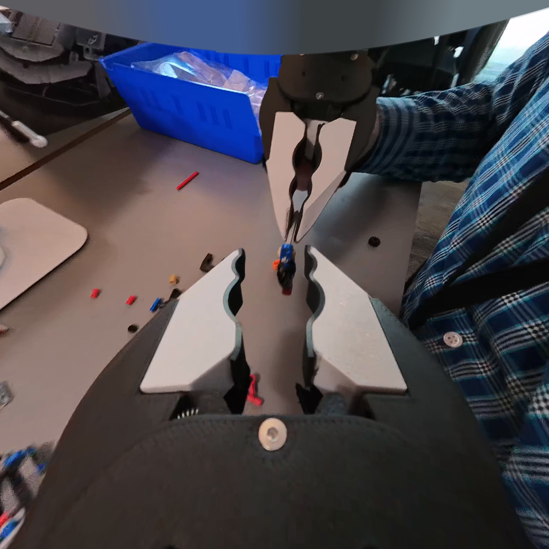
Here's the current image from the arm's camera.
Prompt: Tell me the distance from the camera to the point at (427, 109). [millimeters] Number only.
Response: 255

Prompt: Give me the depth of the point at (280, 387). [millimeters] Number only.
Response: 202

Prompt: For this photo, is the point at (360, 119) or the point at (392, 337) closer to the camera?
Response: point at (392, 337)

